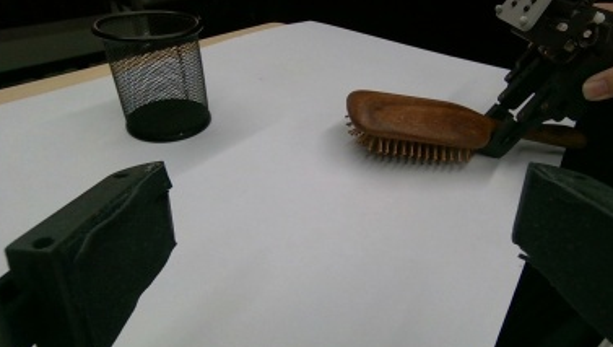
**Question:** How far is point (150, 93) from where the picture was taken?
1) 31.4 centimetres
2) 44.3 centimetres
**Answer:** 1)

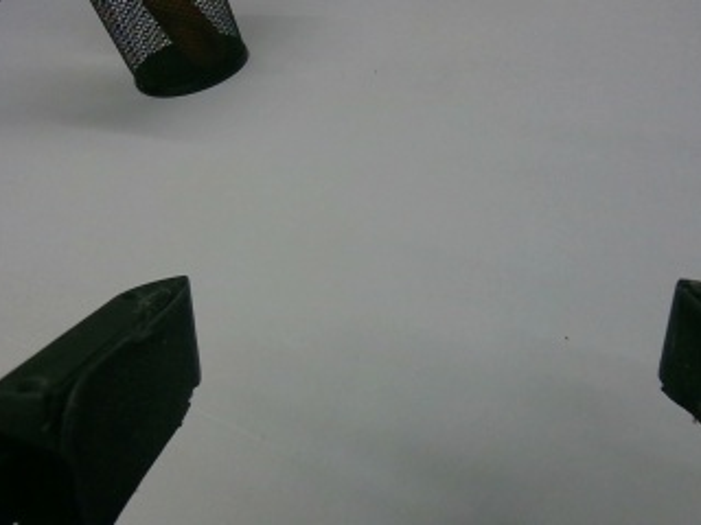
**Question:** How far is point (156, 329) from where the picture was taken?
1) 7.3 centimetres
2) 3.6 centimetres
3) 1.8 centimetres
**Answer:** 1)

